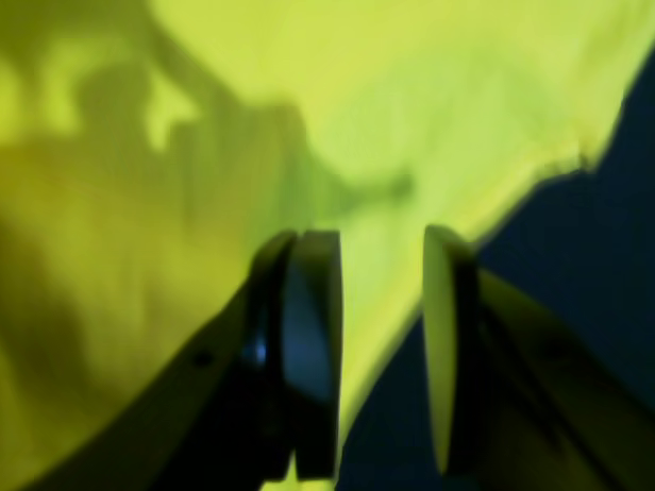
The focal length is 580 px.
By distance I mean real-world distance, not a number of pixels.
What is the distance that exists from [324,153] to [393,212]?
0.126 feet

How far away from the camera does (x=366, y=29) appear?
0.19 m

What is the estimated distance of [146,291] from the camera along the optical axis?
0.592ft

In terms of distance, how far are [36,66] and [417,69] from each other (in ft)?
0.39

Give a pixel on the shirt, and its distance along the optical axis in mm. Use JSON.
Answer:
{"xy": [224, 63], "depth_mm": 174}

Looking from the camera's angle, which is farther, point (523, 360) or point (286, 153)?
point (286, 153)

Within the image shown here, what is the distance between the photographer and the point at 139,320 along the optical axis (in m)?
0.18

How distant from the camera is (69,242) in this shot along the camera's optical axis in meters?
0.17

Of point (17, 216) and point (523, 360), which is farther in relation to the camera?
point (17, 216)

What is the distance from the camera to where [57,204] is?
0.532 ft

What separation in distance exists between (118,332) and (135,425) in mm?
116

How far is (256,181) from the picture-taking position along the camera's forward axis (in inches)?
7.42

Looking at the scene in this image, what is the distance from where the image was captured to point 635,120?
0.922 feet

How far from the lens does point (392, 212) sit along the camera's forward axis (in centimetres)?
22.0

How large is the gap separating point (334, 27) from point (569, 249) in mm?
167

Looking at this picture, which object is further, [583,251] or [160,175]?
[583,251]

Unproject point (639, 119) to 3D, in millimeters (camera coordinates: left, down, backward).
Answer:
(-156, -63, -282)

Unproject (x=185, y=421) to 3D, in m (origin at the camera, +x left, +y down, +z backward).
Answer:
(0.017, 0.021, -0.070)
